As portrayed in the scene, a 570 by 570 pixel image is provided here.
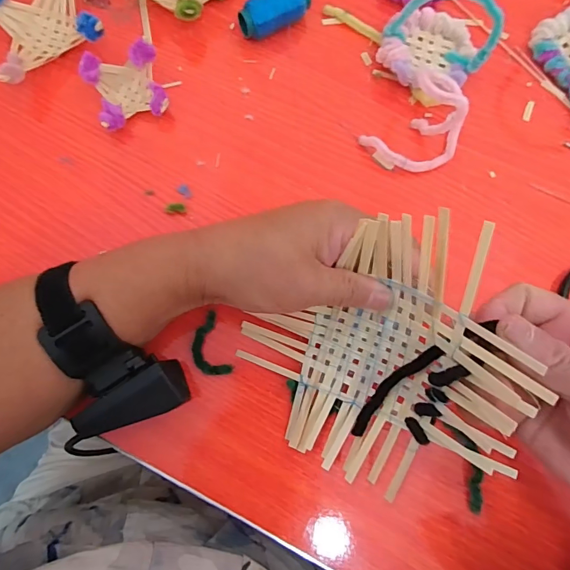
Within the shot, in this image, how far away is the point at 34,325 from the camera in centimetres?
21.0

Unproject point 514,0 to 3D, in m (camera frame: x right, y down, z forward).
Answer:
(0.183, -0.230, 0.367)

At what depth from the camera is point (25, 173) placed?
29.7 cm

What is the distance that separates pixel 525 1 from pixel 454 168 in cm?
16.3

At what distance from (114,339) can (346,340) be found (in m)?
0.144

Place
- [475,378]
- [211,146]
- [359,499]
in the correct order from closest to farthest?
[475,378], [359,499], [211,146]

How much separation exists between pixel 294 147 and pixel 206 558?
28.6 centimetres

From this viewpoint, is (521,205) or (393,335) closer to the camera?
(393,335)

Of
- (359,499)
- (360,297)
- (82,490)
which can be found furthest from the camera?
(82,490)

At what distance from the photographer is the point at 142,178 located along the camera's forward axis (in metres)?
0.304

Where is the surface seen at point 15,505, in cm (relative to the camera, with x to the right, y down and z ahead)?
(-28.1, 22.9, 38.5)

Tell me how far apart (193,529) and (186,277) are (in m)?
0.206

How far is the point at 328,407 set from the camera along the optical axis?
0.267 m

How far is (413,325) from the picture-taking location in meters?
0.242

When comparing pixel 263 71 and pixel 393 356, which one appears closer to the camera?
pixel 393 356

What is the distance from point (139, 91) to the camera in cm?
31.8

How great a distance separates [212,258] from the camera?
217 mm

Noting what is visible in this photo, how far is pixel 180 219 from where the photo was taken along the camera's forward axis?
0.302 meters

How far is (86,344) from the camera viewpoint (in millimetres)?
214

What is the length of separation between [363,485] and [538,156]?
27.4cm

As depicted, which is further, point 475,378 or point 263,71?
point 263,71

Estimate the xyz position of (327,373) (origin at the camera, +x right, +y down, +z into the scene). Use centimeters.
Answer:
(2.6, 5.9, 27.2)

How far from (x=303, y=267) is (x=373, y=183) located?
0.137 m
